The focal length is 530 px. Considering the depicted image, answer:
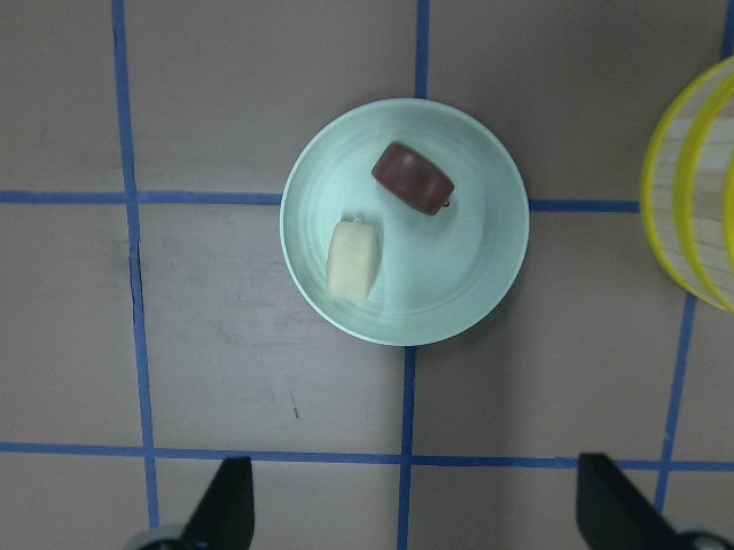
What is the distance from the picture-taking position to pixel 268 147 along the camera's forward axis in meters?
0.392

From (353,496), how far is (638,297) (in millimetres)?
289

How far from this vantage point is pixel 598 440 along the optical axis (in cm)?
44.7

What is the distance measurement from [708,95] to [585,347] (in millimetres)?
201

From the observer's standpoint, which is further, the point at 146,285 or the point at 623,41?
the point at 146,285

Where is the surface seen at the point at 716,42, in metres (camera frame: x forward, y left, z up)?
(0.366, -0.239, 0.161)

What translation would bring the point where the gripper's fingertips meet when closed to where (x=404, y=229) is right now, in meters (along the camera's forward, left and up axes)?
(0.253, -0.013, 0.093)

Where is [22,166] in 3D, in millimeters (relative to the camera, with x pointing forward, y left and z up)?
(399, 264, 81)

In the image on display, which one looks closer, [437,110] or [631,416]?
[437,110]

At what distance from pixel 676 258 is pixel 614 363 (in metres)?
0.096

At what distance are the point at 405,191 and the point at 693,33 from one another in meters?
0.225

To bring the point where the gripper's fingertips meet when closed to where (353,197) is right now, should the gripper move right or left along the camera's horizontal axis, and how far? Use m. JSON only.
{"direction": "left", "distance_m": 0.026}

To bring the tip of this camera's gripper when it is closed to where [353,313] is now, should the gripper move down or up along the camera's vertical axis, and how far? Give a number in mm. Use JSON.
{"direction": "up", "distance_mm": 27}

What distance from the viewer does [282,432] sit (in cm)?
45.4

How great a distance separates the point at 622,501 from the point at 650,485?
41.8 cm

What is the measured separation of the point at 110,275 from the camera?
0.420 meters

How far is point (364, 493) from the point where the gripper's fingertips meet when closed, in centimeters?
32.9

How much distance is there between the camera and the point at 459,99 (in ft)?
1.250

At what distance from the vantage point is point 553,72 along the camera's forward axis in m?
0.371

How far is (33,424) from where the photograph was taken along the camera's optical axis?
1.491 ft

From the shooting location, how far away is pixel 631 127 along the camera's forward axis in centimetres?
38.0

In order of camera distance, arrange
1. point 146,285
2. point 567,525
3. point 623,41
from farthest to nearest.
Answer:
point 567,525 → point 146,285 → point 623,41

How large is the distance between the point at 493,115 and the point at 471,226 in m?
0.082

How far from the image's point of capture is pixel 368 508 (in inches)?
18.45

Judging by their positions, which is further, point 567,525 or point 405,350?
point 567,525

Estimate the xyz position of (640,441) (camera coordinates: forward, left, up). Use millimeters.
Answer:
(448, -227, -142)

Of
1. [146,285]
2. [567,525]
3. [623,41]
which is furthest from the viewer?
[567,525]
